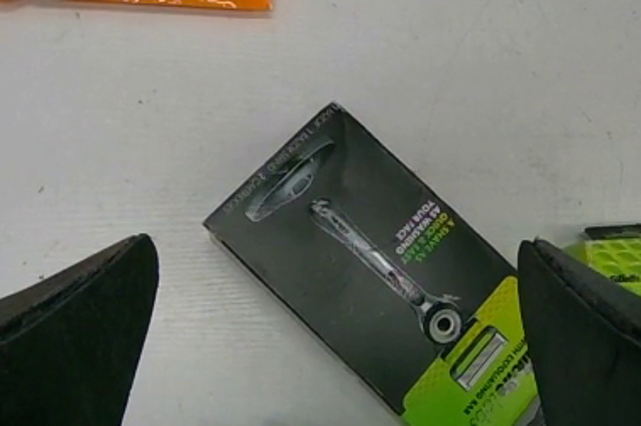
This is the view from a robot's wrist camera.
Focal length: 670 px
| the black-and-lime box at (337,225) from gripper fingertips (m) | 0.193 |
